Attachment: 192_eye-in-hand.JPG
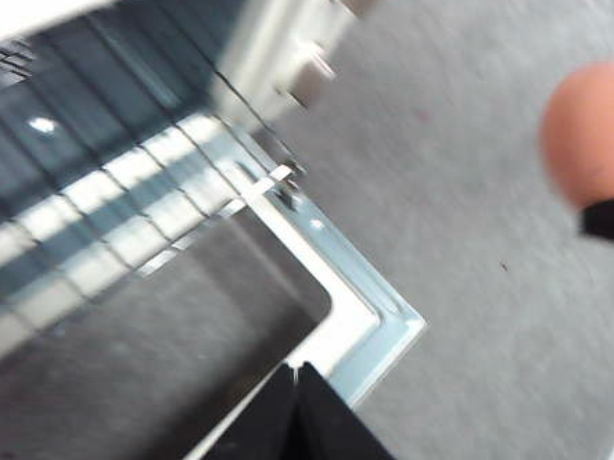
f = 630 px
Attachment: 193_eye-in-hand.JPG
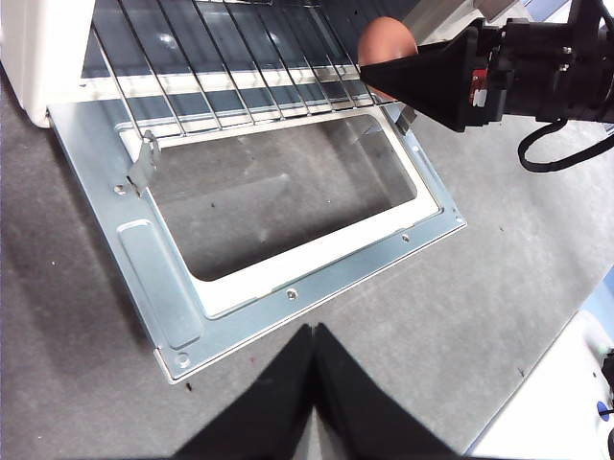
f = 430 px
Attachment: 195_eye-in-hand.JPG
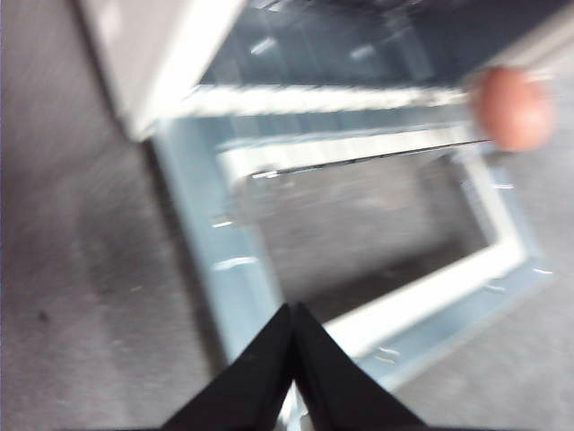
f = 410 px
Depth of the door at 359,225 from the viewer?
In camera coordinates, the door at 359,225 has a depth of 30.4 centimetres.
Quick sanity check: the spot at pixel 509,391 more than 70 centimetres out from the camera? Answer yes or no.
no
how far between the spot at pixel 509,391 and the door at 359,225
The real-world distance between the spot at pixel 509,391 and the door at 359,225 is approximately 19.0 centimetres.
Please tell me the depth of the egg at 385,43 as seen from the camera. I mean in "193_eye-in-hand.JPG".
The camera depth at the egg at 385,43 is 32.9 centimetres.
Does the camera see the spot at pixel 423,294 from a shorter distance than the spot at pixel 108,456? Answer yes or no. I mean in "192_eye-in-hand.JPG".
no
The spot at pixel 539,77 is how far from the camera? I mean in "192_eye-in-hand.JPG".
The range from the camera to the spot at pixel 539,77 is 60.0 centimetres.
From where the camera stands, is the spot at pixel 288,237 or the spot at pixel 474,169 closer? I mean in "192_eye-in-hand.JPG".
Comparing the spot at pixel 288,237 with the spot at pixel 474,169, the nearer to the camera is the spot at pixel 288,237.
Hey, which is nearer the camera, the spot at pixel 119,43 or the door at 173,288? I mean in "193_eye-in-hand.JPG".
Of the spot at pixel 119,43 and the door at 173,288, the camera is closer to the door at 173,288.
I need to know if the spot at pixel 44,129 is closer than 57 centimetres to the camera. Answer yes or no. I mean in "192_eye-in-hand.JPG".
yes
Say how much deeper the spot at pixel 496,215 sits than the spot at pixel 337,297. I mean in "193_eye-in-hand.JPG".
Compared with the spot at pixel 337,297, the spot at pixel 496,215 is farther from the lens by 17.3 centimetres.
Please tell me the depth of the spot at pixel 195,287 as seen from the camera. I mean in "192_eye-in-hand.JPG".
The estimated depth of the spot at pixel 195,287 from the camera is 37.0 centimetres.
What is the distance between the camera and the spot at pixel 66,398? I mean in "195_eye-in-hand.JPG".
The spot at pixel 66,398 sits 17.6 centimetres from the camera.
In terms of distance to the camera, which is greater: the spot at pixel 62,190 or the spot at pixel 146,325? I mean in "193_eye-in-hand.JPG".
Between the spot at pixel 62,190 and the spot at pixel 146,325, the object deeper in the scene is the spot at pixel 62,190.
